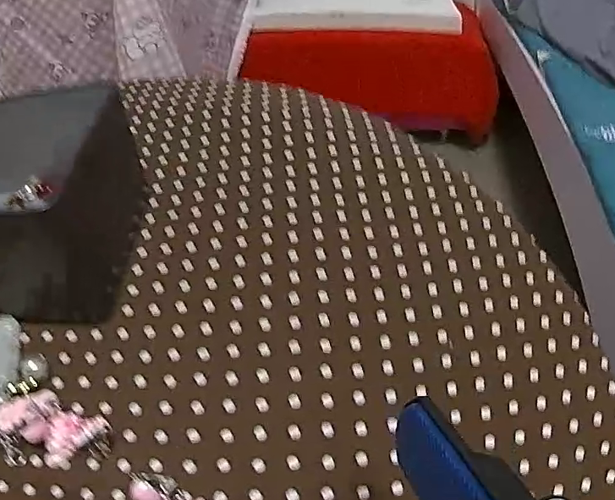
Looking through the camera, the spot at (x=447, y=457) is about 9.2 cm away.
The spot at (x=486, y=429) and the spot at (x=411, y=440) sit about 8.3 cm from each other.
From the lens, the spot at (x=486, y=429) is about 17.6 cm away.
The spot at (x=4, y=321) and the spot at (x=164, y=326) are 7.4 cm apart.
